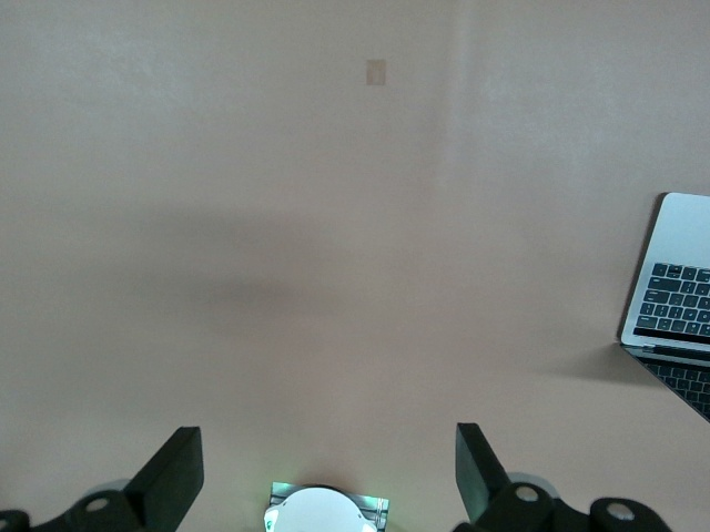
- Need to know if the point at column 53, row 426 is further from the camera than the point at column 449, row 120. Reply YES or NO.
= YES
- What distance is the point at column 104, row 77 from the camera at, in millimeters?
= 558
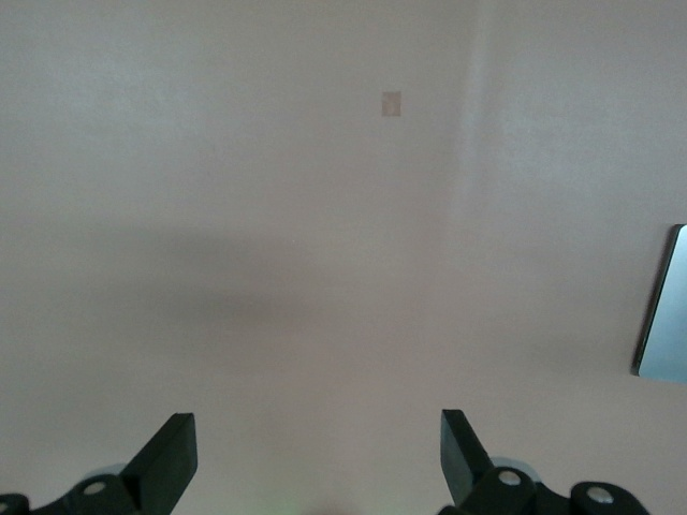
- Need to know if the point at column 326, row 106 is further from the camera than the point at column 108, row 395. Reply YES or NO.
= NO
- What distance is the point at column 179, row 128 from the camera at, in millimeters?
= 536
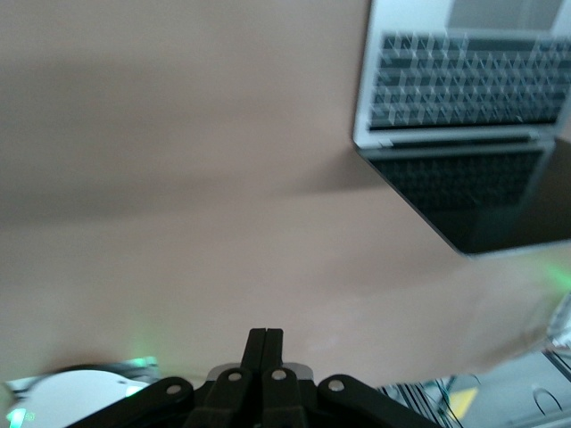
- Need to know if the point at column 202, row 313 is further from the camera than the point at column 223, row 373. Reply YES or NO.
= YES
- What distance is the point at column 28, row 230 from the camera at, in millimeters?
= 374
